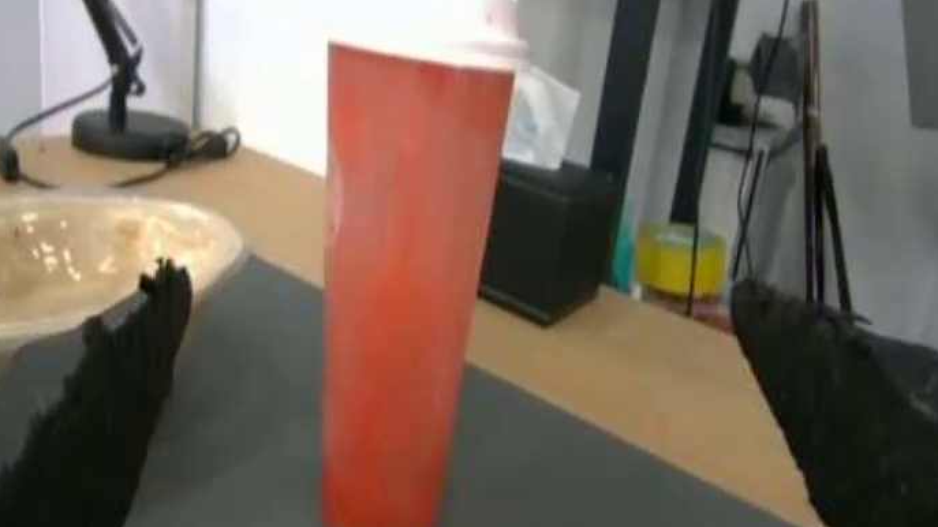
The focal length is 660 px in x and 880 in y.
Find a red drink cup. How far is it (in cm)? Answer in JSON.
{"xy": [417, 98], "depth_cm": 23.8}
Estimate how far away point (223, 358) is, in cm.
45.6
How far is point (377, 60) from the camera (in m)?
0.24
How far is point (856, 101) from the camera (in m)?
2.30
